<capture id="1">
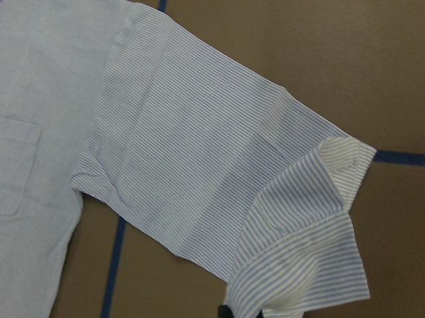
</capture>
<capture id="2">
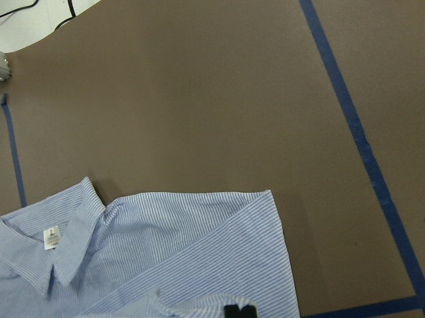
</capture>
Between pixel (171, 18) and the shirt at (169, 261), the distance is 263 mm.
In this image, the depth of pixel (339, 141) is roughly 266 mm.
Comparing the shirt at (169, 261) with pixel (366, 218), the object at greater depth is the shirt at (169, 261).
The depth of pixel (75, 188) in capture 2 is 364 mm.
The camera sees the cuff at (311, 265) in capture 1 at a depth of 228 mm.
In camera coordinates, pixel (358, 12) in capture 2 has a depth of 271 mm.
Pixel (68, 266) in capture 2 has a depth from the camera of 347 mm.
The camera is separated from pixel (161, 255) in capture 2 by 315 mm.
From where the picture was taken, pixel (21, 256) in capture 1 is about 326 mm away.
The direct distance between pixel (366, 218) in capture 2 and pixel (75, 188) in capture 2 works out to 310 mm.
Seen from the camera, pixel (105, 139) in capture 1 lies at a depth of 329 mm.
